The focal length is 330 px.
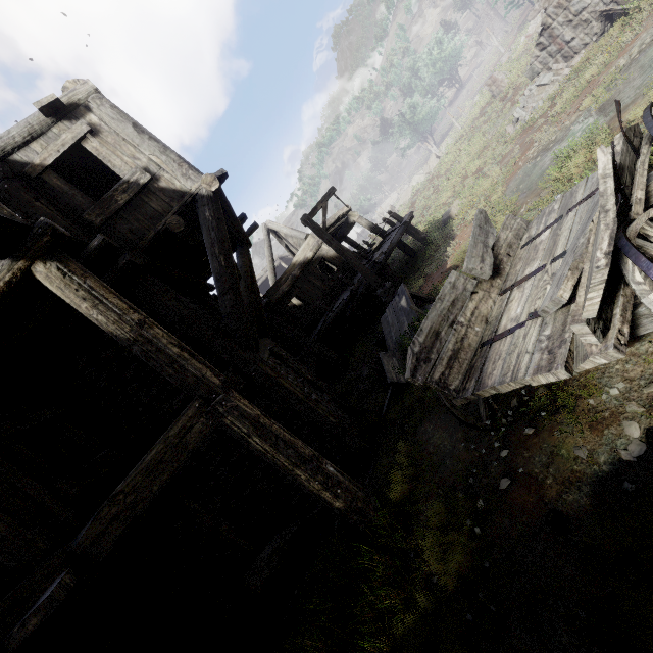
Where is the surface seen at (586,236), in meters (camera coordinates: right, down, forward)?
(2.07, -0.72, 2.60)

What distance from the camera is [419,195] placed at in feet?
83.6

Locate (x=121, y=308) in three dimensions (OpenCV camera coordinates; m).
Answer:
(-2.43, -0.21, 3.88)

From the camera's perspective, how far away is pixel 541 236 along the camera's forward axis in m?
3.91

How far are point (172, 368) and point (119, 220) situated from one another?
3.83m

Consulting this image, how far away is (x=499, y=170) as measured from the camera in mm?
11812

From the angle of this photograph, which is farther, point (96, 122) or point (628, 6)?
point (628, 6)

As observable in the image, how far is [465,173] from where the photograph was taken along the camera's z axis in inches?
723

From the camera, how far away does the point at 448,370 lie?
3285mm

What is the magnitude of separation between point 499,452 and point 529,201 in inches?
275

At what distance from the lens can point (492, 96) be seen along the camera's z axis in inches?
866

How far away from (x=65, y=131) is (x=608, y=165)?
7.94 m

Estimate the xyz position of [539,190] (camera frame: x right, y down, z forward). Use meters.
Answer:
(5.03, -3.22, 7.72)

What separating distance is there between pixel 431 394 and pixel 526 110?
594 inches

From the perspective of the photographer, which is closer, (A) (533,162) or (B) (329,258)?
(A) (533,162)

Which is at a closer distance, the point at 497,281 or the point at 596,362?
the point at 596,362

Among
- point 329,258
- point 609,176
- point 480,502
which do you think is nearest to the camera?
point 609,176

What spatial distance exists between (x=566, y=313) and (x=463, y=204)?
1283 cm

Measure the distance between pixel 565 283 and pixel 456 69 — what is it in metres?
96.4

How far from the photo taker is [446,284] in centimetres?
385

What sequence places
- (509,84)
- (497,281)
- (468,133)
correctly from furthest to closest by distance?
(468,133)
(509,84)
(497,281)

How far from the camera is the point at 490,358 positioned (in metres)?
3.10

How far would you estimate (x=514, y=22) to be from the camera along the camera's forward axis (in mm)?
54938
